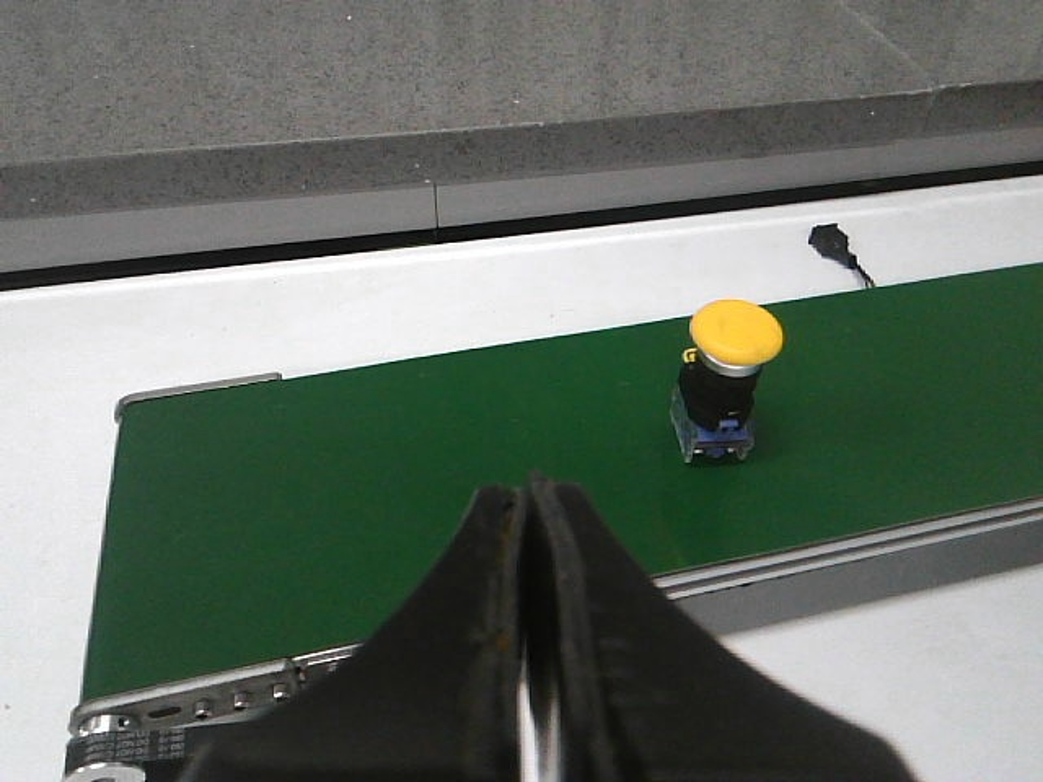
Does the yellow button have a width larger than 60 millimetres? no
